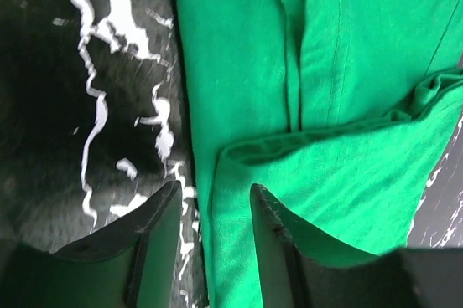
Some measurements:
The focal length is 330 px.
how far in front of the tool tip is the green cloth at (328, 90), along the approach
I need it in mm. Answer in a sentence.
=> For the fingertips to be even with the green cloth, the arm must advance 49 millimeters.
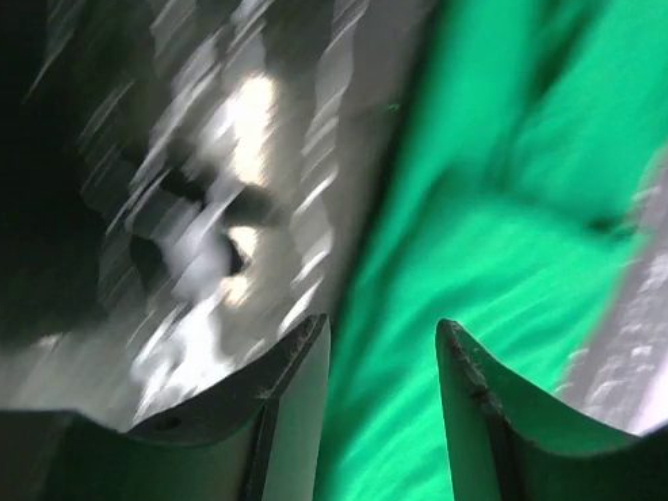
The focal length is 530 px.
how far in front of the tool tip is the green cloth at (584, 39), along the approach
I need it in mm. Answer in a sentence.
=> For the fingertips to be even with the green cloth, the arm must advance 116 millimeters.
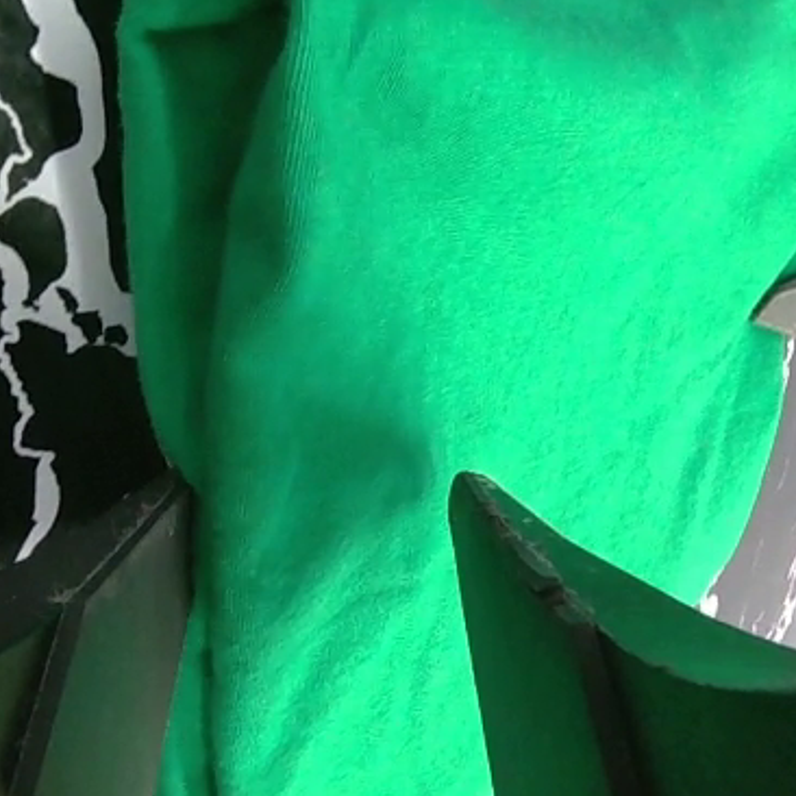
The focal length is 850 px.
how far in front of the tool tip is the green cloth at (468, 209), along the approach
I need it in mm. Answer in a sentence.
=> For the fingertips to be even with the green cloth, the arm must advance 38 millimeters.
